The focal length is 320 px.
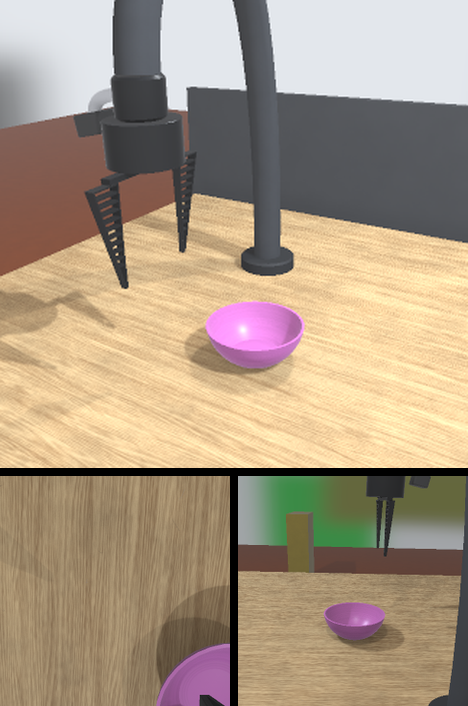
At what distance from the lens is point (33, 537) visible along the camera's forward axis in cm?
27.9

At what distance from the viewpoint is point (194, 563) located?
0.934 feet

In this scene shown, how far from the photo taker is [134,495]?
277mm

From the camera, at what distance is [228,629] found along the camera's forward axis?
293 millimetres

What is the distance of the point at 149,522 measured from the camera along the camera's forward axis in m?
0.280

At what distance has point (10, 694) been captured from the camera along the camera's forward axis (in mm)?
296

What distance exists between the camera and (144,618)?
0.951 feet

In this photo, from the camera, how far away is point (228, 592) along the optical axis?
289 mm

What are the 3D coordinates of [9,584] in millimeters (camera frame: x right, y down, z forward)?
(-93, -5, 283)

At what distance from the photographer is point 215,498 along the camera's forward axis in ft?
0.914
